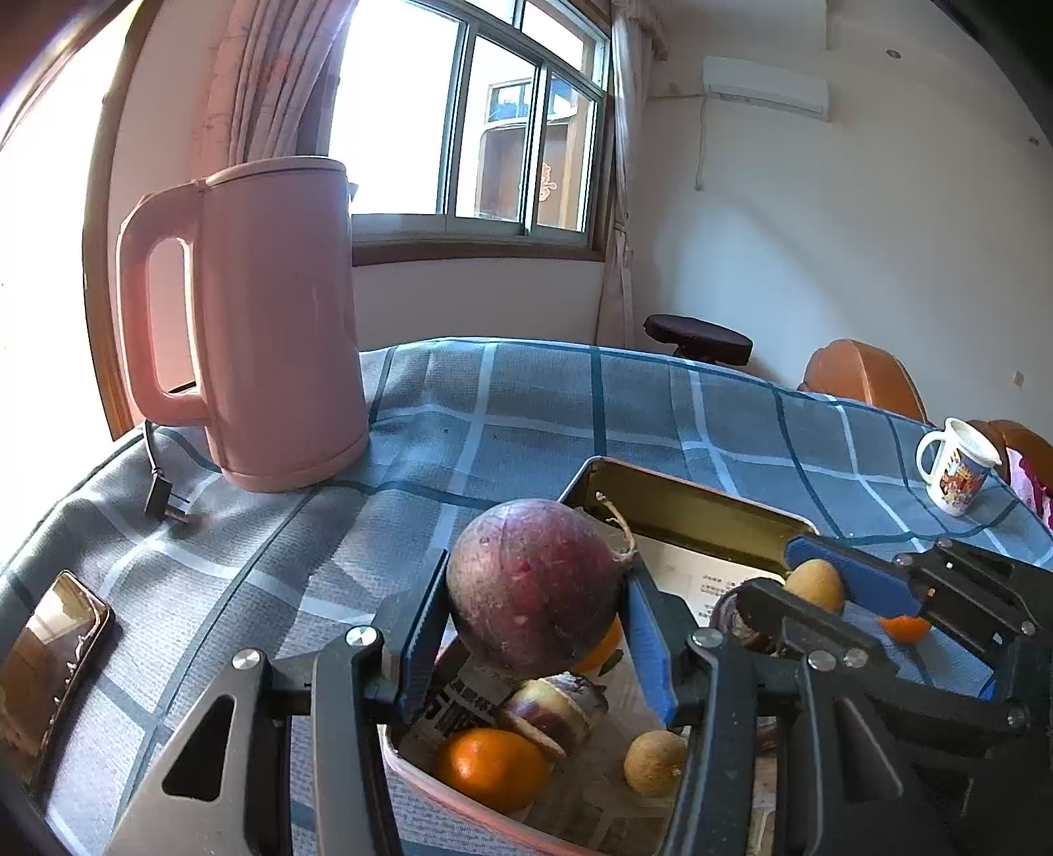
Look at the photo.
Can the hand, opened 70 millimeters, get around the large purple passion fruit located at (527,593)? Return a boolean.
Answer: True
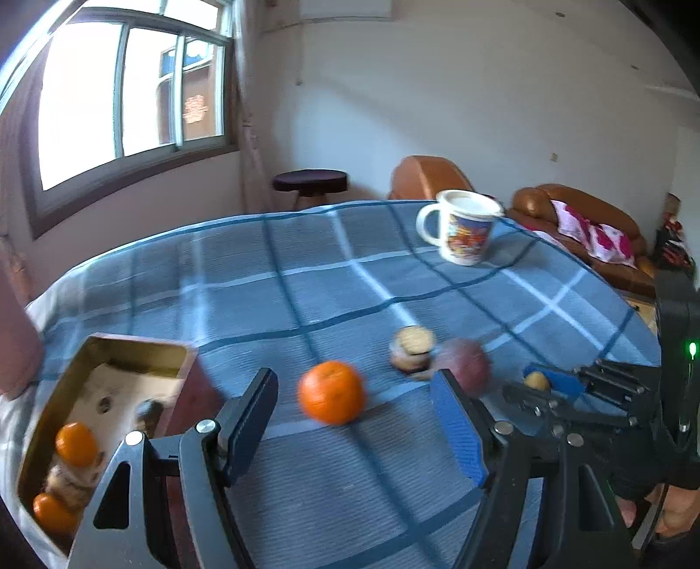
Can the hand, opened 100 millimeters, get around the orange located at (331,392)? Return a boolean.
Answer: True
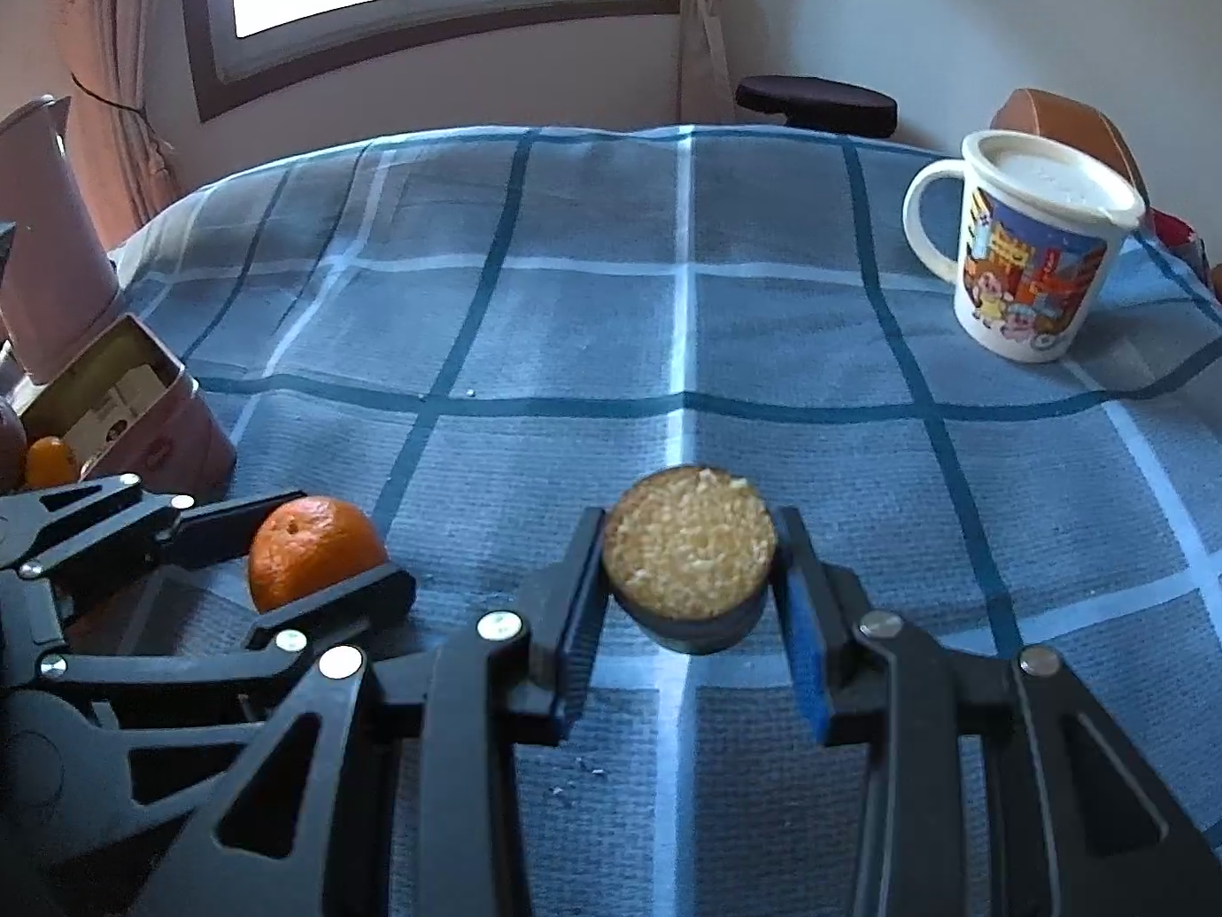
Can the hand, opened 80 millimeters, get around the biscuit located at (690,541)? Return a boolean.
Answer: True
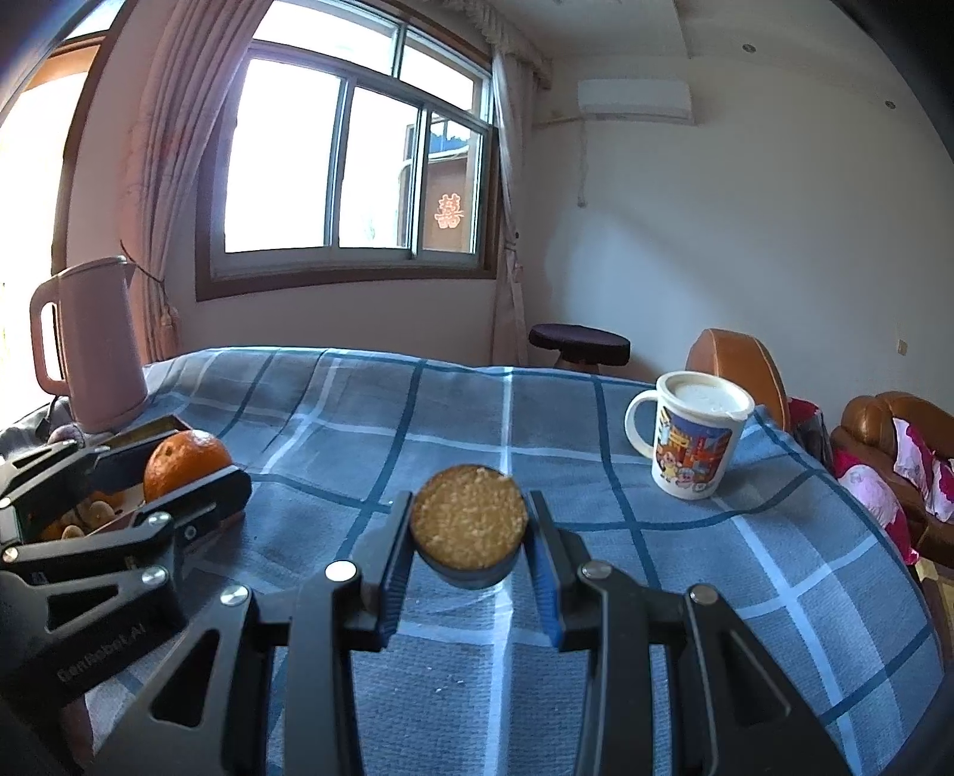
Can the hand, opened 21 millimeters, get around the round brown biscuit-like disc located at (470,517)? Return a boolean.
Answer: False
